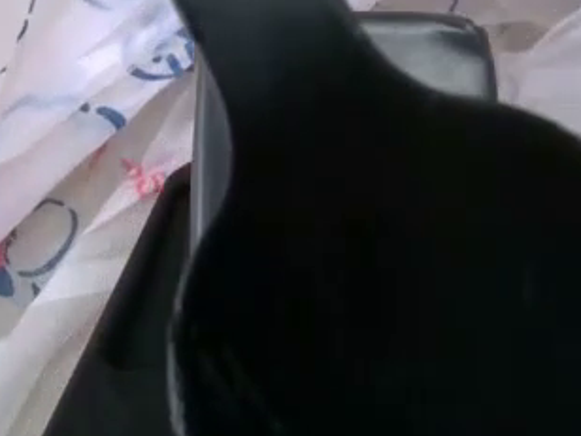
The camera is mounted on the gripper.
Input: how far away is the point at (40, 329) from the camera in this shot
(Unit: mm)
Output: 171 millimeters
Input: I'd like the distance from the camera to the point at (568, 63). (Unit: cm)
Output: 16.7 centimeters
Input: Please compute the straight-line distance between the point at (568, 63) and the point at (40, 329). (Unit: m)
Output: 0.161 meters
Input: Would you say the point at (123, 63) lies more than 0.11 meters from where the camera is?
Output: Yes
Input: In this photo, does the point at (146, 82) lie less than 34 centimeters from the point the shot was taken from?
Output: Yes
